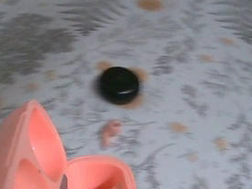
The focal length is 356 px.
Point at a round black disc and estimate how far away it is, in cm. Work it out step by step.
Pixel: (120, 85)
Opposite edges: (97, 85), (140, 85)
Size in pixels = 140 - 97 = 43 px
True size ≈ 4.6 cm
Depth = focal length * true size / size in pixels = 356 * 4.6 / 43 = 38.1 cm
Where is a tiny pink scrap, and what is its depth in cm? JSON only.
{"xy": [111, 133], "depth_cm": 35.9}
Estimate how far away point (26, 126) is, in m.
0.082
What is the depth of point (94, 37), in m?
0.468
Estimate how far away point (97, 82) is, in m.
0.408
